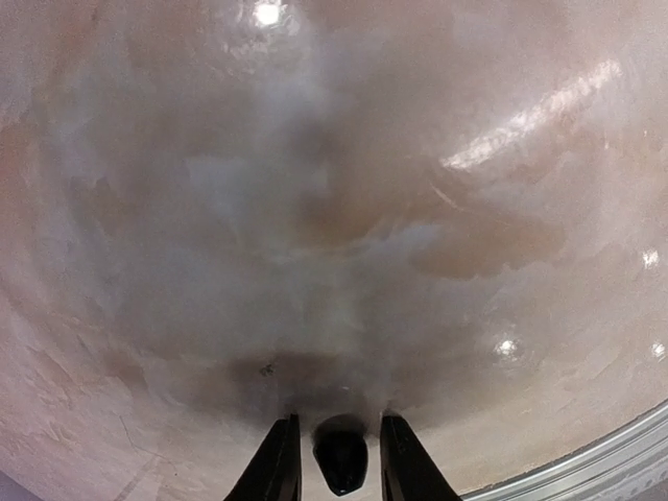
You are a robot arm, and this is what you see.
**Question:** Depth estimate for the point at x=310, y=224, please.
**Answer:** Roughly 6 cm.

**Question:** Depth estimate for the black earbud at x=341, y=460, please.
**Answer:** Roughly 9 cm.

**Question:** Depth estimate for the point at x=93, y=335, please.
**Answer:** Roughly 8 cm.

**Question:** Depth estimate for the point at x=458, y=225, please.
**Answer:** Roughly 6 cm.

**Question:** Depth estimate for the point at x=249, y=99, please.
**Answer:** Roughly 5 cm.

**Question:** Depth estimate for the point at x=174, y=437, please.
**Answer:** Roughly 11 cm.

